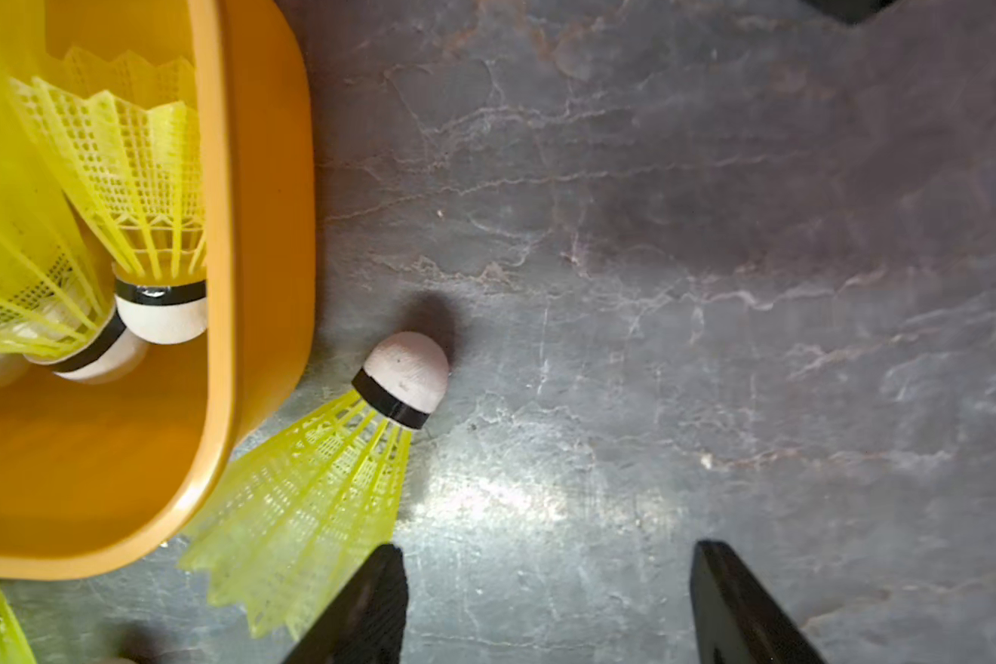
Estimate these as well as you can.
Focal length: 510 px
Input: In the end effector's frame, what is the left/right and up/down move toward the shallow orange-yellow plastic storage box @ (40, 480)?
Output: left by 14.6 centimeters; down by 2.3 centimeters
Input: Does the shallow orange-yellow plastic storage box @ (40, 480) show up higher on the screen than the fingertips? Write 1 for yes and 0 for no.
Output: 1
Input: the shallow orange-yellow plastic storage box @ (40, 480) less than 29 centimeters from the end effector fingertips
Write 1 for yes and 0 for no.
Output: 1
